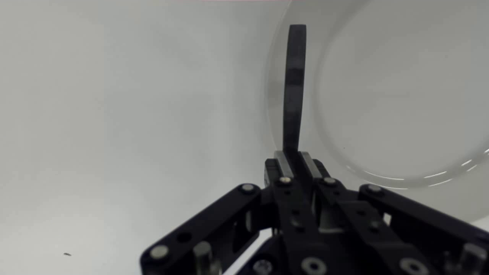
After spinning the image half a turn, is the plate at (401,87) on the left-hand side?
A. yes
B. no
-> A. yes
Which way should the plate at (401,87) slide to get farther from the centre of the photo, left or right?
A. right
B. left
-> A. right
